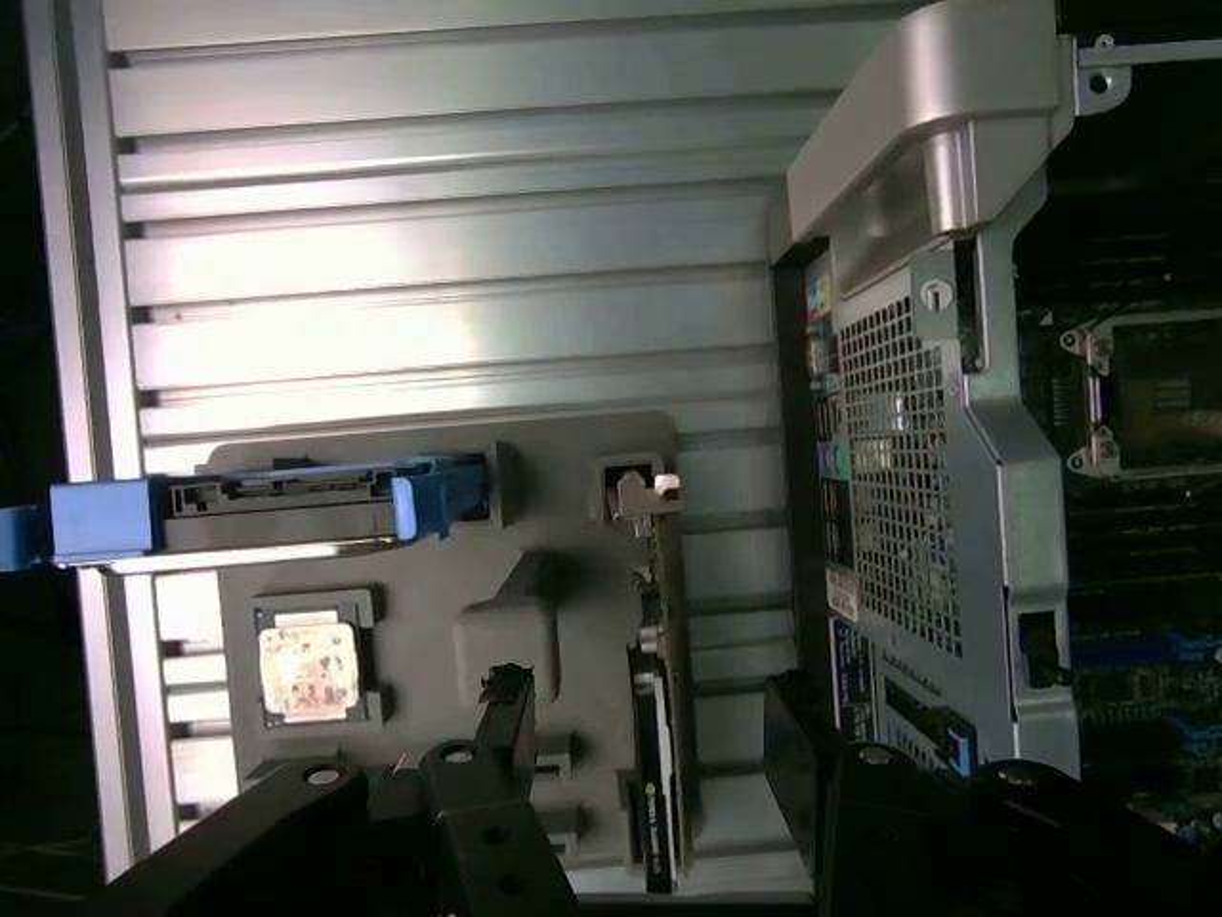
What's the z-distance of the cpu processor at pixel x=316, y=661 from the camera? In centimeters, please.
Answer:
33.5cm
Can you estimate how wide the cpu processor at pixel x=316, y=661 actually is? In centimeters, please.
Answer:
5.0cm
